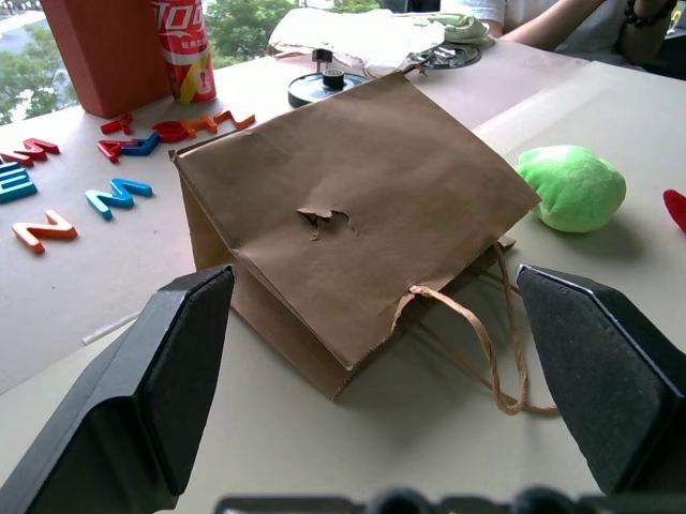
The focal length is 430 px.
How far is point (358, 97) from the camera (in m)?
0.30
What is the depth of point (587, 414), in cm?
7.7
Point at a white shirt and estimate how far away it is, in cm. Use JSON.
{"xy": [592, 42], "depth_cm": 87.8}
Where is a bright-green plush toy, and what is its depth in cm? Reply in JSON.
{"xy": [580, 187], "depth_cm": 30.7}
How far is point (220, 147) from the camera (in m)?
0.24
